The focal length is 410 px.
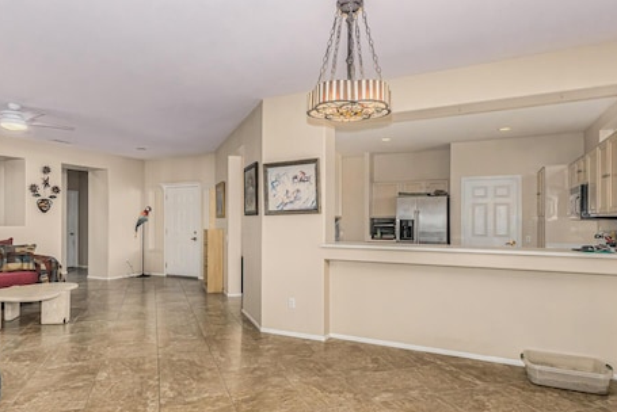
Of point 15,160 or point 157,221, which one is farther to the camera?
point 157,221

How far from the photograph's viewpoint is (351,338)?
4.19 metres

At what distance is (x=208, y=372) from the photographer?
3197 mm

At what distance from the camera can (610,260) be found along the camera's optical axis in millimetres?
3228

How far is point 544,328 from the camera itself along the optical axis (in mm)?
3563

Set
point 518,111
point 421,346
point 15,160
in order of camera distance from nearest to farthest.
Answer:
point 421,346 → point 518,111 → point 15,160

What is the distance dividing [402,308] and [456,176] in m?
3.13

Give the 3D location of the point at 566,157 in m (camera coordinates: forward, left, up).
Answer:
(6.00, -3.49, 0.64)

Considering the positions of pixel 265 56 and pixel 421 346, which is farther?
pixel 421 346

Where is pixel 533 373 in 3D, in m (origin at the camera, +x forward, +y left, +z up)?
(3.15, -1.65, -1.24)

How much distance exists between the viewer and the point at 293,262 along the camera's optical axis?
4297mm

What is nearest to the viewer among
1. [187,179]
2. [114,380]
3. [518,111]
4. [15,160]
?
[114,380]

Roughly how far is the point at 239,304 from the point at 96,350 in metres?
2.39

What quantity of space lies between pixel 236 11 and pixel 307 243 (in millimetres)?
2342

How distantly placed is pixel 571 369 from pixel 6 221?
25.6 ft

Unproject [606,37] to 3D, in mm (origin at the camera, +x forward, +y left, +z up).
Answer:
(3183, -2105, 1193)

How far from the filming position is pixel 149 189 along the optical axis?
8.57 m

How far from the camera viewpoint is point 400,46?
3.22 m

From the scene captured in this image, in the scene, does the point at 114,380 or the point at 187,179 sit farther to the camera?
the point at 187,179

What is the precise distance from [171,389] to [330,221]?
7.33ft

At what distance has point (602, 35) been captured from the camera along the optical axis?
10.4 feet

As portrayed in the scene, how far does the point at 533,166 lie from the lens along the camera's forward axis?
614 centimetres

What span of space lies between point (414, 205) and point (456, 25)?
4013 mm
